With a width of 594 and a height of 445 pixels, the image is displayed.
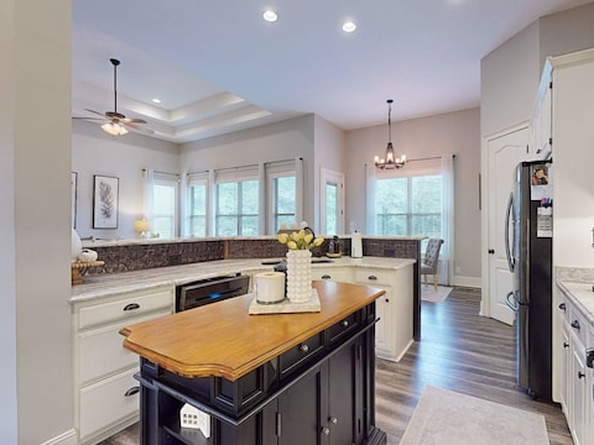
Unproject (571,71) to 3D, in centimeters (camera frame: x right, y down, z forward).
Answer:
(184, -102, 189)

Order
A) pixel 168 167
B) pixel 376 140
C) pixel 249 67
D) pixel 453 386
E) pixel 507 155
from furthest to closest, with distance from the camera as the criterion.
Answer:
pixel 168 167, pixel 376 140, pixel 249 67, pixel 507 155, pixel 453 386

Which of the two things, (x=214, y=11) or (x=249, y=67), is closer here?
(x=214, y=11)

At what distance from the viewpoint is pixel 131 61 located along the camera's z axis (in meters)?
4.78

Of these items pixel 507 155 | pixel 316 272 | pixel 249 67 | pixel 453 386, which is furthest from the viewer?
pixel 249 67

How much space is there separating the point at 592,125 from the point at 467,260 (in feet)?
14.4

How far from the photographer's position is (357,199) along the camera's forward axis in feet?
23.2

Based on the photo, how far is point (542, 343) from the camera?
206cm

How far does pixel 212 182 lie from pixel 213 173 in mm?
207

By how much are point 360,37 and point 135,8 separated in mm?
2374

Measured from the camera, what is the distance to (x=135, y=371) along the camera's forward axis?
86.6 inches

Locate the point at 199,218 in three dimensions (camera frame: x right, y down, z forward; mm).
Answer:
(-2352, -110, 8138)

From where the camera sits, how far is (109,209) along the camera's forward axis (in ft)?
22.9

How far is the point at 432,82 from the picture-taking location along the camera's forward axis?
4.67 meters

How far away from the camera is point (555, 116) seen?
1.95m

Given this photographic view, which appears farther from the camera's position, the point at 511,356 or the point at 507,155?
the point at 507,155

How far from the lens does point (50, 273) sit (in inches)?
75.2

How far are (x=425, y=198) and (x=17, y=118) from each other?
20.2ft

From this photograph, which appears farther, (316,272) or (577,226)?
(316,272)

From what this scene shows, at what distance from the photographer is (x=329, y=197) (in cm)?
680

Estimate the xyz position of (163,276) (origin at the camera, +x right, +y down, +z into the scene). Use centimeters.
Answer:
(-104, 43, 264)

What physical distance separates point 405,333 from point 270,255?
69.3 inches

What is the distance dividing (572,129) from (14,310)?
347 cm
